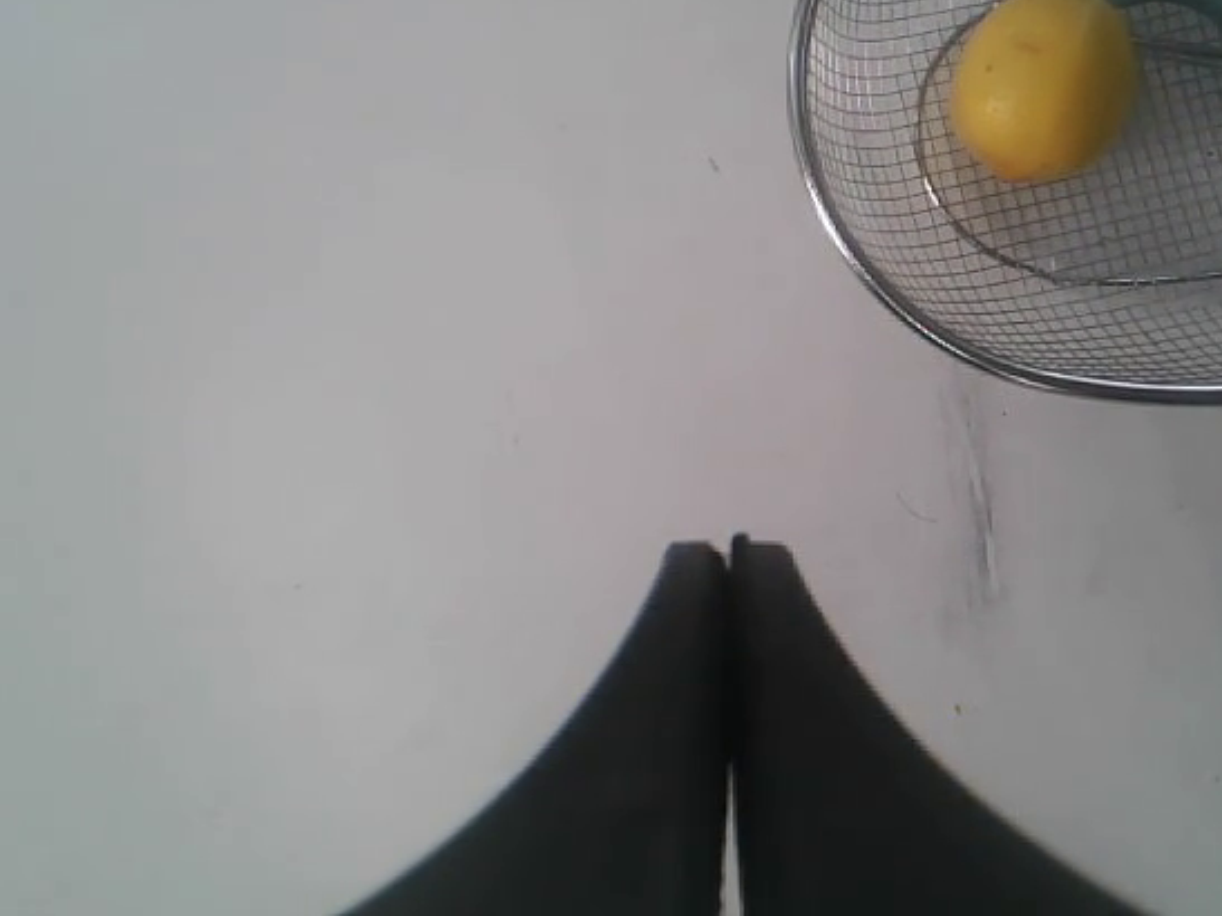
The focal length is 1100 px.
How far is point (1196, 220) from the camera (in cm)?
39.2
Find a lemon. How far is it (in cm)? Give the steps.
Position in the image: (1044, 77)
Edges: (983, 19), (1109, 145)
Apparent span = √((1109 - 983)² + (145 - 19)²) = 178 px
True span ≈ 5.7 cm
Distance from the camera = focal length × true span / apparent span = 1100 × 5.7 / 178 = 35.2 cm
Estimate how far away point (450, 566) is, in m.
0.384
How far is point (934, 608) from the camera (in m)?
0.381
